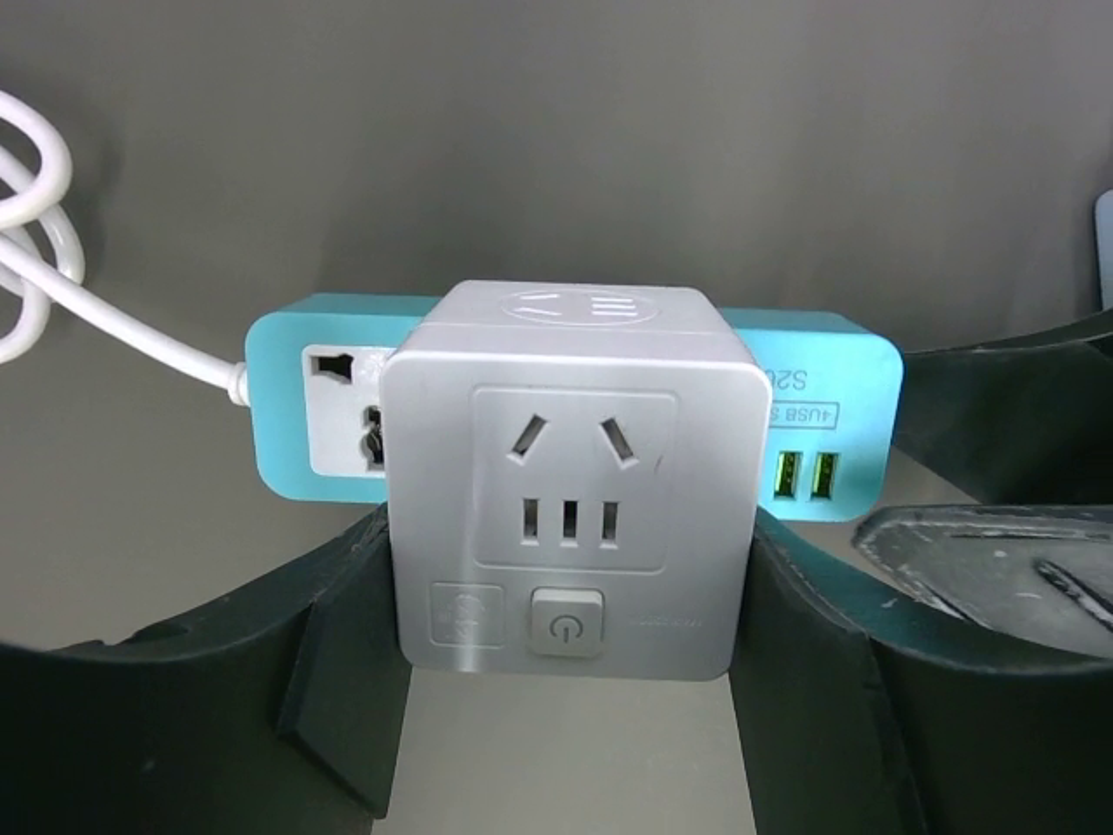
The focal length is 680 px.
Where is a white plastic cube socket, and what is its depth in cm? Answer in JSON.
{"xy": [574, 427], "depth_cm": 10.6}
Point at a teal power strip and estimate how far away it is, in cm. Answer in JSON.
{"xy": [837, 374], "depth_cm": 16.5}
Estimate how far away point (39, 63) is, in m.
0.219
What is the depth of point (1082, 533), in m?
0.139
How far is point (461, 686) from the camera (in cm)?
24.9
